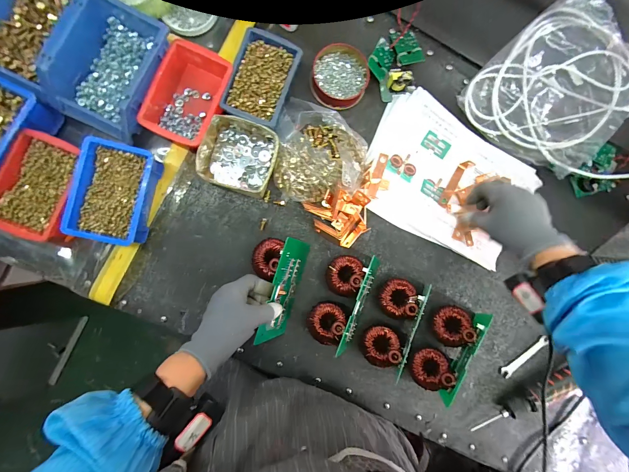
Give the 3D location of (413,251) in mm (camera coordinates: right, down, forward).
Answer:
(187, 29, 516)

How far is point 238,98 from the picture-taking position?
0.446 metres

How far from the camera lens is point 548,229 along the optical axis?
15.03 inches

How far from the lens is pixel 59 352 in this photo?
40.20 inches

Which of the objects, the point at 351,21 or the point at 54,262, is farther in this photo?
the point at 351,21

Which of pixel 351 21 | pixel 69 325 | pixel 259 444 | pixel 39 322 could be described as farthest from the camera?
pixel 69 325

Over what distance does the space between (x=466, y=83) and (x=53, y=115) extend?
721 mm

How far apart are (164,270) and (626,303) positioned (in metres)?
0.610

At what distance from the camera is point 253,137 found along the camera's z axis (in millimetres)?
469

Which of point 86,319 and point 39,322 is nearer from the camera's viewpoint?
point 39,322

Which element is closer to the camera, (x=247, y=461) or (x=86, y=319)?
(x=247, y=461)

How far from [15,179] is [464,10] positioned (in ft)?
2.887

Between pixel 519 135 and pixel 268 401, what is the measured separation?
2.054 ft

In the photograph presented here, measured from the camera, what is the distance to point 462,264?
20.67 inches

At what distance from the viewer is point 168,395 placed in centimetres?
27.8

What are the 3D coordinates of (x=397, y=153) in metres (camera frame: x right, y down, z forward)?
(0.154, -0.154, 0.513)

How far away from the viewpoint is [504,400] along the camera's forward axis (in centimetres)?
51.5

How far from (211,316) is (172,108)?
0.349m

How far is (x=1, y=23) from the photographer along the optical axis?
40.9cm

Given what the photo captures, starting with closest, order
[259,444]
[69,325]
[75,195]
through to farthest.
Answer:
1. [259,444]
2. [75,195]
3. [69,325]

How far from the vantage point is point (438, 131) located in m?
0.514

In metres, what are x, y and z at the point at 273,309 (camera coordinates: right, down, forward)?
(-0.056, 0.103, 0.382)

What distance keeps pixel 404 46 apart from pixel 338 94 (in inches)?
6.22
